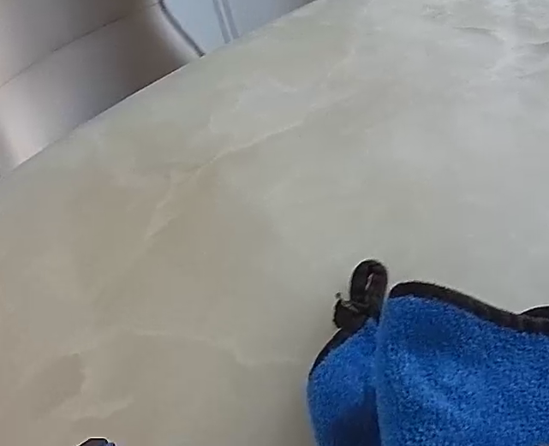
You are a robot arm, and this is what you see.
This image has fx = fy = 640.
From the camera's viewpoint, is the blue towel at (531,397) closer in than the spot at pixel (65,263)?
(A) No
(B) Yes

B

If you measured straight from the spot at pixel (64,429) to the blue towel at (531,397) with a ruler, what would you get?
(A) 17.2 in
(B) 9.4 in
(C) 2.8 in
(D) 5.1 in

B

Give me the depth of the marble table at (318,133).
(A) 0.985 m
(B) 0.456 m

B

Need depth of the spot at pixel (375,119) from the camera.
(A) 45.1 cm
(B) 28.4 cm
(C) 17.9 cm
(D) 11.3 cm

A

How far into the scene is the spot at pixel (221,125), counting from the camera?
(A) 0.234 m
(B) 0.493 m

B

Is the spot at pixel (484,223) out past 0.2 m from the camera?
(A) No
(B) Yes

B

